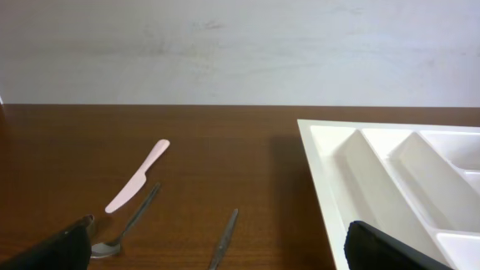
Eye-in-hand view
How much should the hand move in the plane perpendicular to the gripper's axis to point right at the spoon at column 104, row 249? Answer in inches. It needs 4.7 in to the left and 6.0 in down.
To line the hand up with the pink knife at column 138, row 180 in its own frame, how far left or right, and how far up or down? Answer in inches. To center the pink knife at column 138, row 180 on the tool axis, the gripper moves 4.5 in to the left and 5.7 in down.
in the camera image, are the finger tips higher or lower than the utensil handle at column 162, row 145 The finger tips are lower in the camera image.
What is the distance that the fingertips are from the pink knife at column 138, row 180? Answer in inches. About 12.1 in.
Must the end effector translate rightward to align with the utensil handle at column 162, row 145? No
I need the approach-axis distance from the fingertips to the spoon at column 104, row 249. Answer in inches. 5.1 in more.
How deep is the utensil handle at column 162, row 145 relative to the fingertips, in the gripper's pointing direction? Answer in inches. Around 13.3 in to go.
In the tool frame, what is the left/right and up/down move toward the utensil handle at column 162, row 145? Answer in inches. The in-plane displacement from the gripper axis to the utensil handle at column 162, row 145 amounts to 3.8 in to the left and 5.3 in down.
